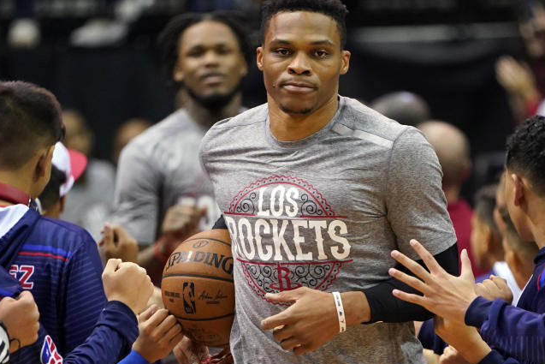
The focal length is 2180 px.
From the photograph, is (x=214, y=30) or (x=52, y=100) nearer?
(x=52, y=100)

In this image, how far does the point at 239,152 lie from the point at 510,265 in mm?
1508

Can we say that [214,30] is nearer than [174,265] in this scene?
No

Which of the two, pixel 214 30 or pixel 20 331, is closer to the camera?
pixel 20 331

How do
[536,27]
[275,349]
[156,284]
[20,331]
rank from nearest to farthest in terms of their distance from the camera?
[20,331] → [275,349] → [156,284] → [536,27]

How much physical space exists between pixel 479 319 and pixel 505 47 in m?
13.7

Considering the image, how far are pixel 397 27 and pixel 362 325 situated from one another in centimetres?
1417

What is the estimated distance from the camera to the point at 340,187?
7.11m

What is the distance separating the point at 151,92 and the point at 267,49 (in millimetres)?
12276

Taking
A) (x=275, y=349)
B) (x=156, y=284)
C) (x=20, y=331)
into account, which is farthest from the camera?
(x=156, y=284)

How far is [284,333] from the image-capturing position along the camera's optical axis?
269 inches

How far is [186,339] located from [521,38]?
40.5ft

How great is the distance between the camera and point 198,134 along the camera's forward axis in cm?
1100

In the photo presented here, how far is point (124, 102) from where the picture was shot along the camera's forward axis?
20.0 meters

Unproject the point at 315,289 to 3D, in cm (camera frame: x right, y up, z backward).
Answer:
(14, -35, -705)

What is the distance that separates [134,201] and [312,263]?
362cm

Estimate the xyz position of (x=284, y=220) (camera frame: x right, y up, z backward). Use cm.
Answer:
(4, -13, -715)

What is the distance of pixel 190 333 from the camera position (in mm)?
7771

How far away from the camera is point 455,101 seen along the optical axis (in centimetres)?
2043

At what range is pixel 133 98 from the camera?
1993 cm

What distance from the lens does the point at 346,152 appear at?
725 cm

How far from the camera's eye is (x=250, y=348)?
24.4 ft

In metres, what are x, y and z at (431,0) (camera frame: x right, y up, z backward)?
(1.57, 1.79, -21.51)
